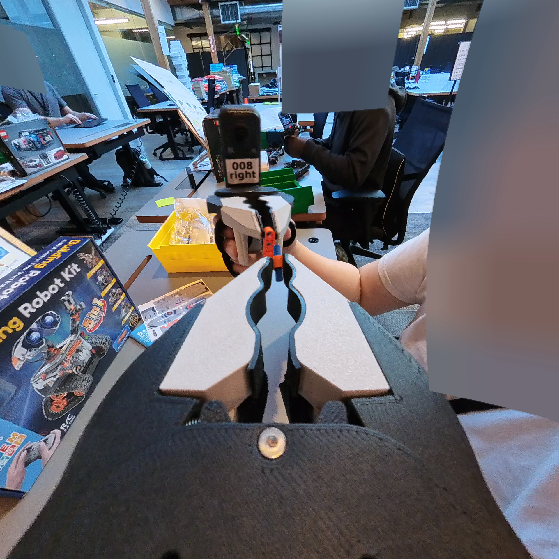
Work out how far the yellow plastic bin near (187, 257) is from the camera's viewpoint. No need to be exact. The camera is separated from the yellow plastic bin near (187, 257) by 635 mm.
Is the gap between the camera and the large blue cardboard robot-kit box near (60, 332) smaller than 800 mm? Yes.
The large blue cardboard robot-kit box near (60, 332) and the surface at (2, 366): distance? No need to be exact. The estimated distance from the surface at (2, 366) to the large blue cardboard robot-kit box near (60, 332) is 75 mm.
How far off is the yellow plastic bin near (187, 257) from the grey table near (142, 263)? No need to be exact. From the grey table near (142, 263) to the yellow plastic bin near (187, 257) it is 200 mm.
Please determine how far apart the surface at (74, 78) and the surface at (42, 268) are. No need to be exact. Going straight from the surface at (74, 78) to the surface at (42, 268) covers 6701 mm.
